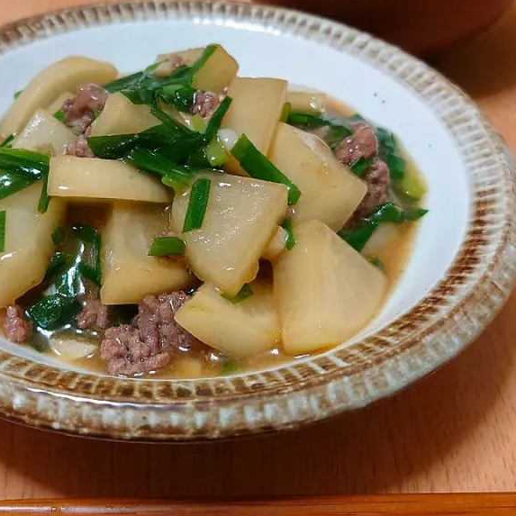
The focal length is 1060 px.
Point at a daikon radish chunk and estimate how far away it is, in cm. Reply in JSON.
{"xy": [323, 290], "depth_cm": 28.2}
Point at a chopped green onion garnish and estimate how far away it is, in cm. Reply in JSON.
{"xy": [376, 221], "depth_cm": 32.1}
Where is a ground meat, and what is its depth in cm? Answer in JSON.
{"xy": [147, 337], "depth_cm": 28.7}
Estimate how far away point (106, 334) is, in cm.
29.2
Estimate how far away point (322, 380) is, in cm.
24.3
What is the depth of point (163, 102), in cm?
32.3
